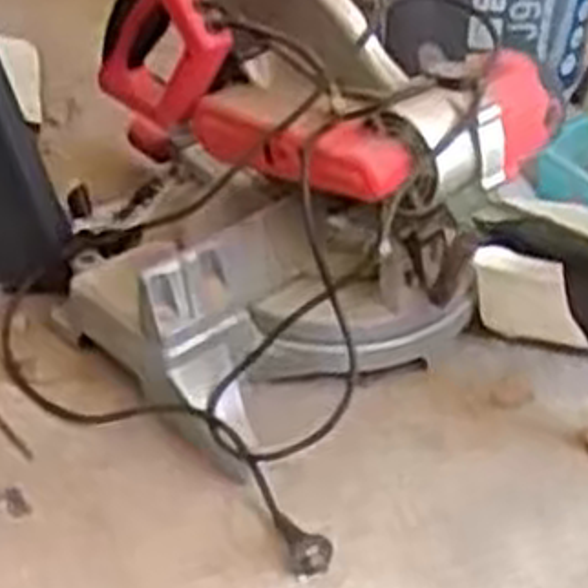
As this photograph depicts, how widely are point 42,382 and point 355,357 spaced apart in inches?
10.99

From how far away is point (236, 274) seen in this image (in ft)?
3.977

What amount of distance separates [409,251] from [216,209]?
0.574 feet

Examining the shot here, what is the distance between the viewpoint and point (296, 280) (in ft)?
4.048

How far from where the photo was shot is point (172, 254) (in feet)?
3.957

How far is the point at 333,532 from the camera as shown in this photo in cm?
113.4

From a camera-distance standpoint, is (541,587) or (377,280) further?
(377,280)

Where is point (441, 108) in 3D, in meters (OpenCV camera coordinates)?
(0.121, -0.153, 1.140)

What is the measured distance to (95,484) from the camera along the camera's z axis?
46.74 inches

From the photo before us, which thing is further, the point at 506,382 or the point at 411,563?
the point at 506,382

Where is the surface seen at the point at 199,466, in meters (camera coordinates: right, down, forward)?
(-0.079, 0.146, 1.193)

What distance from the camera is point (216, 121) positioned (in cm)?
124.3

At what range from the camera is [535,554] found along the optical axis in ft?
3.696

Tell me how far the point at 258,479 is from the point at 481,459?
19.6 cm

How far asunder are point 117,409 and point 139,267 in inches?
5.01

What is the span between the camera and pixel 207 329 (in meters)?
1.206

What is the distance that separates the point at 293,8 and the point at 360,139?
0.544 feet

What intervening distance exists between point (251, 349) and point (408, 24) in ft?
1.494

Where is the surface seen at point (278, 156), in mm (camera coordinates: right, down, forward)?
(-13, -117, 1189)

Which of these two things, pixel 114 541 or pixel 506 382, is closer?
pixel 114 541

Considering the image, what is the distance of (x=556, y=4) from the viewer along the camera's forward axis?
5.161 feet
